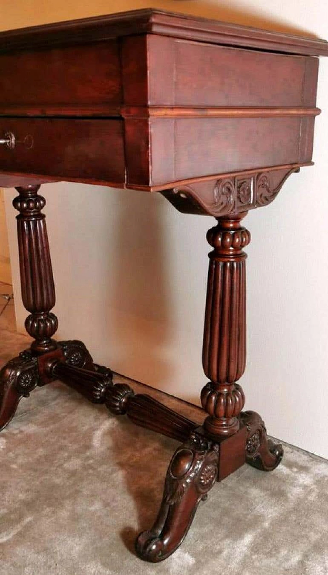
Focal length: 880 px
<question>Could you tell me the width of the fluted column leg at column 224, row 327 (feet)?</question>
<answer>0.2</answer>
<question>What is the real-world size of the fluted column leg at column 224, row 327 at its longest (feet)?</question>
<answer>1.2</answer>
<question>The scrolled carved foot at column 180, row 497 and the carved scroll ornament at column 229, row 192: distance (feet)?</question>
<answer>1.6</answer>
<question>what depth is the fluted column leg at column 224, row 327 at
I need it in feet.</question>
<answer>4.7</answer>
